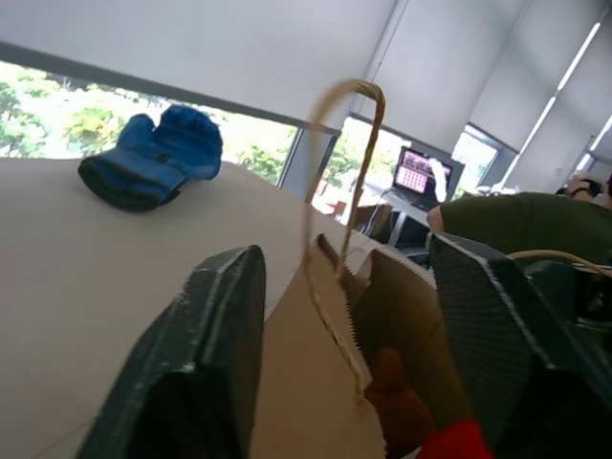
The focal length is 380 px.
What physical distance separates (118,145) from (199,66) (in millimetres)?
448

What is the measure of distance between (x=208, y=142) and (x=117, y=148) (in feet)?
0.571

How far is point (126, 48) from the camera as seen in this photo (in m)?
0.781

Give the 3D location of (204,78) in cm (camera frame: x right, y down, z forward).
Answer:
(-26.4, -38.4, 96.9)

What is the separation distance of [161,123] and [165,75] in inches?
10.97

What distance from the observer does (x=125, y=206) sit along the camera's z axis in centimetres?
49.8

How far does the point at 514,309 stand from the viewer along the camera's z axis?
63 mm

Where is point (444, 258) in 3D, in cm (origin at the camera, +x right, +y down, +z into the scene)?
(3.4, 0.8, 9.4)

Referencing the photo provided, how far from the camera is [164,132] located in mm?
665

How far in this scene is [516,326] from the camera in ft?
0.201

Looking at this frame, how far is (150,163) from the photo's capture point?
54.6 centimetres

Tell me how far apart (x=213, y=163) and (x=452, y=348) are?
0.662 m

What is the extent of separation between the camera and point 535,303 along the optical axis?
0.211 feet

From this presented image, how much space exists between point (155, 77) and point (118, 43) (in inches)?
4.30

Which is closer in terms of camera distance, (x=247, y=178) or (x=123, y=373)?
(x=123, y=373)

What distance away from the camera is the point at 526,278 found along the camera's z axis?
0.070m

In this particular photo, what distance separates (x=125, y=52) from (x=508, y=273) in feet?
2.976

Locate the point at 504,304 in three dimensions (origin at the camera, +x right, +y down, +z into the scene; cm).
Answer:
(3.4, 1.3, 6.5)

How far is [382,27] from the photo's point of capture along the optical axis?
146.1 centimetres
